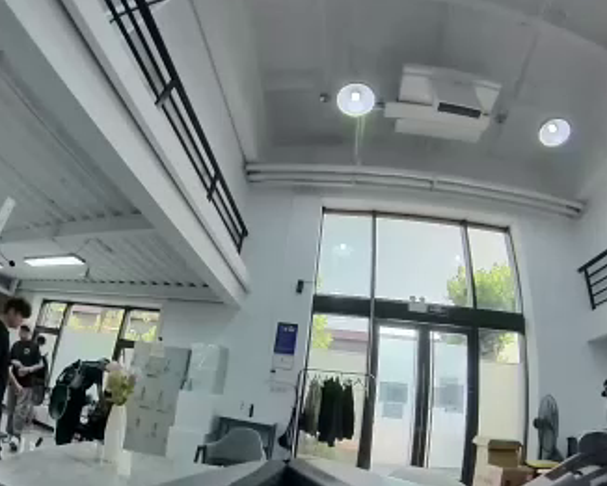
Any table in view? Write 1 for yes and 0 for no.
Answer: 1
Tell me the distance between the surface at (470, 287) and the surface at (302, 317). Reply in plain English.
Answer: Between the surface at (470, 287) and the surface at (302, 317), the distance is 2.85 m.
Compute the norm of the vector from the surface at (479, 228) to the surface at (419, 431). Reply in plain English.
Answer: The distance from the surface at (479, 228) to the surface at (419, 431) is 3.80 m.
